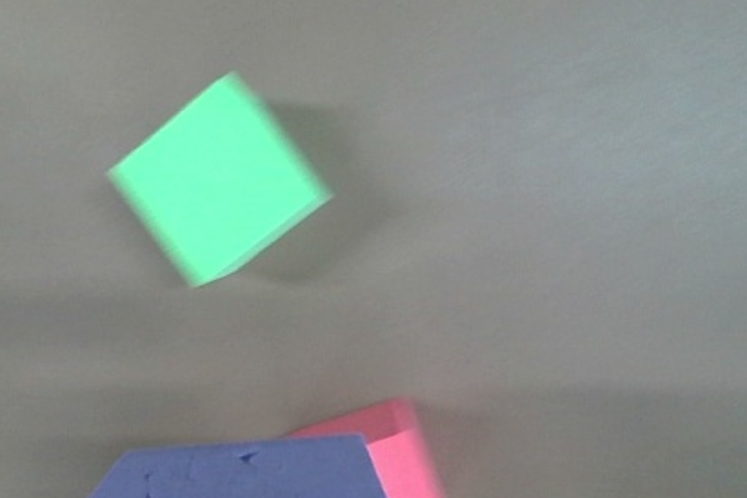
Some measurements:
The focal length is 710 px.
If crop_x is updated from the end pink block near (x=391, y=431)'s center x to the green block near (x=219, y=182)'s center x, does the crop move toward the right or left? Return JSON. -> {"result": "left"}
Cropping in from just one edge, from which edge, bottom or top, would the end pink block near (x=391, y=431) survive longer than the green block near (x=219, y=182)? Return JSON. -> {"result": "top"}
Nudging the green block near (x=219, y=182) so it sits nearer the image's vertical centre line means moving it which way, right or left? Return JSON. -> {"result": "right"}
